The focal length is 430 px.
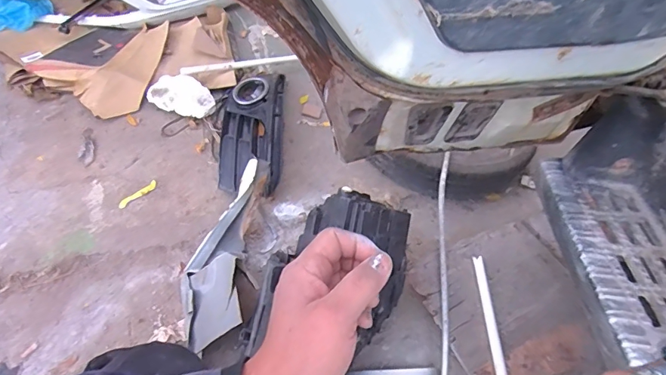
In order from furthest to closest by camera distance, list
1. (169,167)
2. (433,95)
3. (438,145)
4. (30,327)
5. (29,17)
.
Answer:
(29,17) > (169,167) > (30,327) > (438,145) > (433,95)

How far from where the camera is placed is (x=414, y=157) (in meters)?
1.148

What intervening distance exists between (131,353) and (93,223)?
0.725 metres

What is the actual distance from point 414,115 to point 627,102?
333 mm

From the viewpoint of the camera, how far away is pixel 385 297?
0.899 metres

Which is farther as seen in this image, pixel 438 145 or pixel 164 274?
pixel 164 274

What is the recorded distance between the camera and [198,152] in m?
1.184

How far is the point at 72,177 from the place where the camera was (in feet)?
3.489

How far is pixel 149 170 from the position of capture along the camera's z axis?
3.716ft

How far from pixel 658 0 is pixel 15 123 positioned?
1.450m

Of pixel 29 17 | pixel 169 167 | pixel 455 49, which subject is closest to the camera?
pixel 455 49

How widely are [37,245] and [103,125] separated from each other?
401 mm

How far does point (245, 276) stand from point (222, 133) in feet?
1.606

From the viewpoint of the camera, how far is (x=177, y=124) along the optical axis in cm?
122.0

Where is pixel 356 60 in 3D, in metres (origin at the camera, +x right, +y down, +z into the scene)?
(0.024, -0.138, 0.468)

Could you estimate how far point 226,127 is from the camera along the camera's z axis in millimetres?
1196

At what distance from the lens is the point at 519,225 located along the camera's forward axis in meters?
1.163

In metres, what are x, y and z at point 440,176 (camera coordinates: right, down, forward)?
(0.256, -0.027, 1.090)

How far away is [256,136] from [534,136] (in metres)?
0.721

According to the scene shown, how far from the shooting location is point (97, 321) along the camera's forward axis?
2.887 ft

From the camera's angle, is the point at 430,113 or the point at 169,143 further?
the point at 169,143

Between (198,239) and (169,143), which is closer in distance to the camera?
(198,239)

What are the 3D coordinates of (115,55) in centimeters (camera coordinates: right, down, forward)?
(-71.2, -43.2, 130.5)
